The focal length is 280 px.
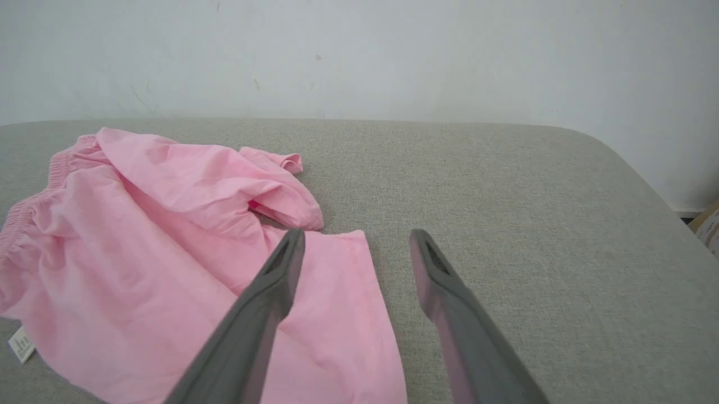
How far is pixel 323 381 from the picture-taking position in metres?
0.16

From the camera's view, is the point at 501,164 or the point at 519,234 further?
the point at 501,164

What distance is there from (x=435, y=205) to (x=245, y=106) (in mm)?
470

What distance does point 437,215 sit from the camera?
25.4cm

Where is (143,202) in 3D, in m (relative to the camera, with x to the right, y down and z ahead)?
(-0.185, -0.018, 0.231)

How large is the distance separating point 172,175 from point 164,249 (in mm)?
68

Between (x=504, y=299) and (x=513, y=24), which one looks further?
(x=513, y=24)

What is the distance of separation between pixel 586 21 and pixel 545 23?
60mm

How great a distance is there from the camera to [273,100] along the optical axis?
53.6 centimetres

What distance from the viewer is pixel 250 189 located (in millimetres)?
207

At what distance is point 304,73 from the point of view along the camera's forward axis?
49.3 cm

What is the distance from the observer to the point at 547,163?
12.53 inches

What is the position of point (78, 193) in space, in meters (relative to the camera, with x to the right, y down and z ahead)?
(-0.236, -0.025, 0.221)

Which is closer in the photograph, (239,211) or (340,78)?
(239,211)

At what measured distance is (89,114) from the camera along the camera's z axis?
0.59m

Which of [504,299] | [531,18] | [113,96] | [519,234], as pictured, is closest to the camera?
[504,299]

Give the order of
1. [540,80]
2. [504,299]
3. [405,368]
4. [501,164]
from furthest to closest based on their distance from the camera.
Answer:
[540,80] > [501,164] > [504,299] > [405,368]

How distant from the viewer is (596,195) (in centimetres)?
27.9

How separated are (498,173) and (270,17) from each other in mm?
424

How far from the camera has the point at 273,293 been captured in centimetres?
8.0

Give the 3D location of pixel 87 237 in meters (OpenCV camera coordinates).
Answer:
(-0.209, 0.011, 0.204)

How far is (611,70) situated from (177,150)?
645mm

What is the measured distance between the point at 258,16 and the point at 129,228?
1.327 ft
